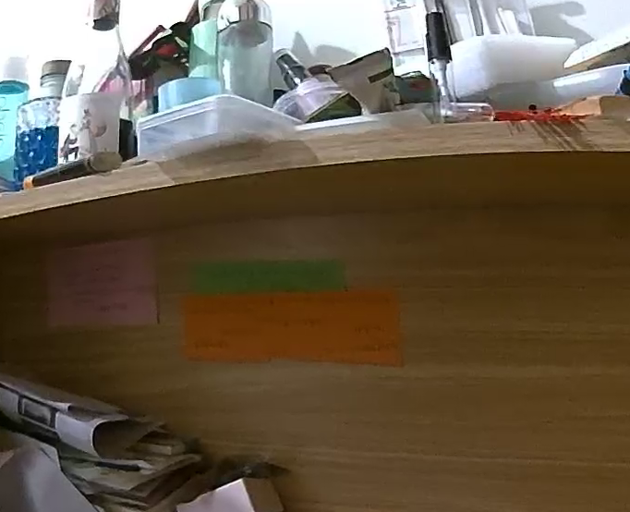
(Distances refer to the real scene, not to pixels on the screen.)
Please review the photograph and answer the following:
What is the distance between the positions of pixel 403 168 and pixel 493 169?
1.92 inches

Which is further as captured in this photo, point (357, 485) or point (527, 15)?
point (357, 485)

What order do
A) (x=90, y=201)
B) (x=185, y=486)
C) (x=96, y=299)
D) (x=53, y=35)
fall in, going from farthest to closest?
(x=53, y=35) > (x=96, y=299) > (x=185, y=486) > (x=90, y=201)

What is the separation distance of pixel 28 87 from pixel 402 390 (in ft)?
1.500

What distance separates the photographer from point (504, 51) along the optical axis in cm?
28.5

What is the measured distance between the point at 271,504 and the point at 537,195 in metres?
0.344

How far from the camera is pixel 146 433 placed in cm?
52.0

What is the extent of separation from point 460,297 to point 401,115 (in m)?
0.234

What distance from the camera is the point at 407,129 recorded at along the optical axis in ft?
0.845

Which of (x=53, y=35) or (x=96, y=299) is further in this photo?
(x=53, y=35)

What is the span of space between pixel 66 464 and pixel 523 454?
39.4 centimetres

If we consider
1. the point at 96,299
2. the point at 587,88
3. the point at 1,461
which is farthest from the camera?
the point at 96,299

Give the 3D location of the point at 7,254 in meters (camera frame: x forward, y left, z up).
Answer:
(0.607, 0.359, 0.019)

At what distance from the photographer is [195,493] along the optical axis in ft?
1.470

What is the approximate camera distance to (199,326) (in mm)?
534

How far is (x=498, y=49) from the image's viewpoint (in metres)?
0.283

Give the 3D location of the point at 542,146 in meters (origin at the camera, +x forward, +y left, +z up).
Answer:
(0.238, -0.099, 0.053)

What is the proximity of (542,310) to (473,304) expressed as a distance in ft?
0.190

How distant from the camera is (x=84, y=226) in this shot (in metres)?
0.452

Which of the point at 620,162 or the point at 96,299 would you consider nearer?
the point at 620,162

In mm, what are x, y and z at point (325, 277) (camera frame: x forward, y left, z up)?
(496, -9, -19)

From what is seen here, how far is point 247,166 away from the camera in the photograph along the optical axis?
0.922ft

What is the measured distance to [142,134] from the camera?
0.928ft
